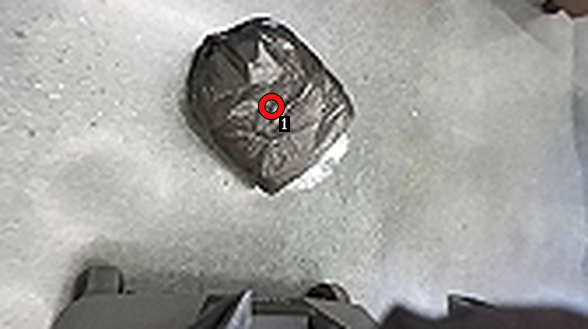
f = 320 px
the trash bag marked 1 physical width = 14 inches
